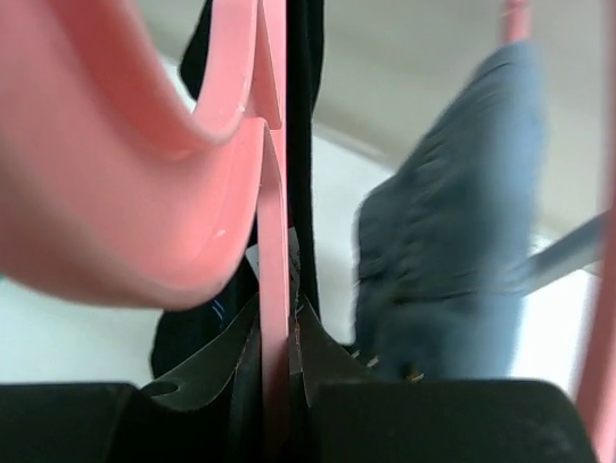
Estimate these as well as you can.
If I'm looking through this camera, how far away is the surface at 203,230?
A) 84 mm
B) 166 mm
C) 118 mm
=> A) 84 mm
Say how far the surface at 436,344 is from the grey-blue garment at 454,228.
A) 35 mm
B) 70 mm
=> B) 70 mm
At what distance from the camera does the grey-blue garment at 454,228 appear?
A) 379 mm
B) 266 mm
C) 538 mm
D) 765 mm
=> B) 266 mm
